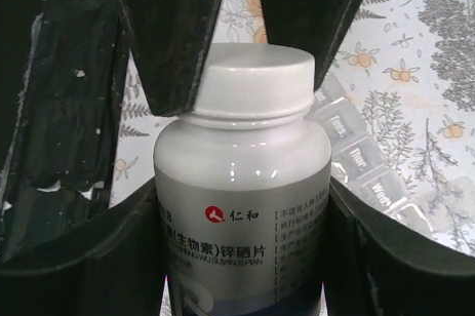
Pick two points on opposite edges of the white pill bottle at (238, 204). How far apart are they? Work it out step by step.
True size ≈ 4.5 cm
Edges: (159, 204), (326, 204)
Apparent size = 326 − 159 = 167 px
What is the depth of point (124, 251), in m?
0.088
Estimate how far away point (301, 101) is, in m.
0.099
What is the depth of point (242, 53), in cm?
10.5
